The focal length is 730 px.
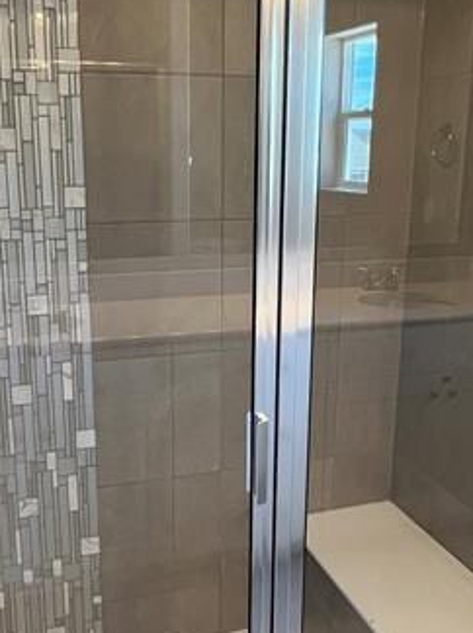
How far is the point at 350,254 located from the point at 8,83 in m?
0.86

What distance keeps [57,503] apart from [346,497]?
760mm

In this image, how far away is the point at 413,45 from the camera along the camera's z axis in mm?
1816

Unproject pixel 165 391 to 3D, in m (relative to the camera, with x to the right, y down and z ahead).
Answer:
(-0.19, 0.19, 1.86)

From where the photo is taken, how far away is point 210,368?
1.75m

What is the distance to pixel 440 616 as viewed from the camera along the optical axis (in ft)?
5.65

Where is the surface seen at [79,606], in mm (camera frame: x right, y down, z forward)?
(-423, 776, 1919)

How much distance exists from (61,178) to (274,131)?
84 centimetres

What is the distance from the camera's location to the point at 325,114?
3.56ft

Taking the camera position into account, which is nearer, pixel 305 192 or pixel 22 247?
pixel 305 192

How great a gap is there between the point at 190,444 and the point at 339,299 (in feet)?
1.91

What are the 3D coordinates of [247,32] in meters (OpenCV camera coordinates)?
(0.02, -0.49, 1.26)

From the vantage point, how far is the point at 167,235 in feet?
5.87

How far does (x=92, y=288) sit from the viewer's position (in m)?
1.79

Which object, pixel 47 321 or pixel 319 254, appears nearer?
pixel 319 254

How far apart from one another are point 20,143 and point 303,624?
3.91 ft

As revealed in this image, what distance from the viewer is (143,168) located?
1777 mm

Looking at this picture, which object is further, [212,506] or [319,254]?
[212,506]

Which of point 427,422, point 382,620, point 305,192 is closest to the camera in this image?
point 305,192

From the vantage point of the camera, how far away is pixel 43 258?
173 cm

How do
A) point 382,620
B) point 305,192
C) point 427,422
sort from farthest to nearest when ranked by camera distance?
point 427,422
point 382,620
point 305,192

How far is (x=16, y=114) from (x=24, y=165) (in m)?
0.11

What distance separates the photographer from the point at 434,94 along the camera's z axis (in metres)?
1.85
